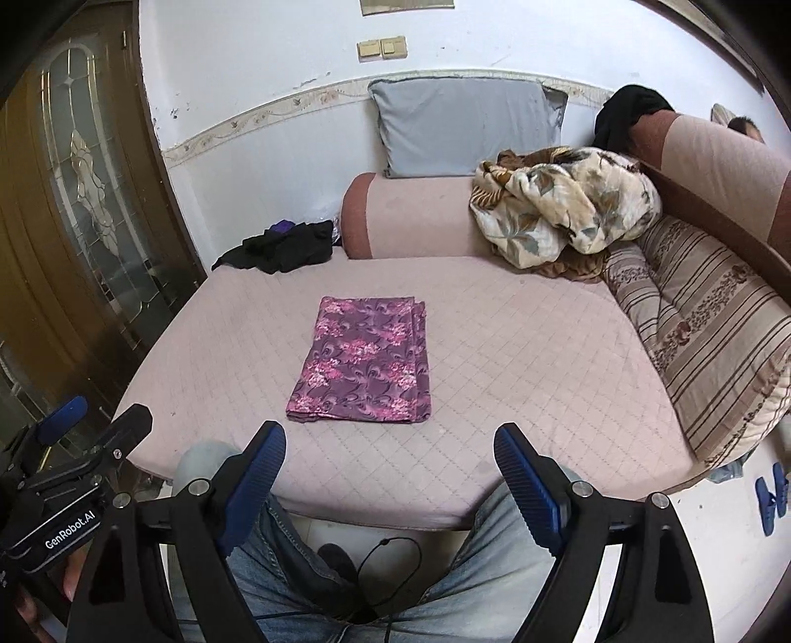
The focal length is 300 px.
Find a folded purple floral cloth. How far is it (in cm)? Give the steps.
Pixel: (363, 360)
Opposite edges: (305, 359), (427, 360)
Apparent size = √((427 - 305)² + (360 - 359)²) = 122 px
True size ≈ 23.2 cm
Distance from the camera = focal length · true size / apparent size = 300 · 23.2 / 122 = 57.0 cm
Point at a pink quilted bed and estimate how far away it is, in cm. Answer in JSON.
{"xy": [544, 371], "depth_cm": 52.5}
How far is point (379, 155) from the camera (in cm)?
93.8
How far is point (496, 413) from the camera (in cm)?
48.1
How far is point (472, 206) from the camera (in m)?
0.772
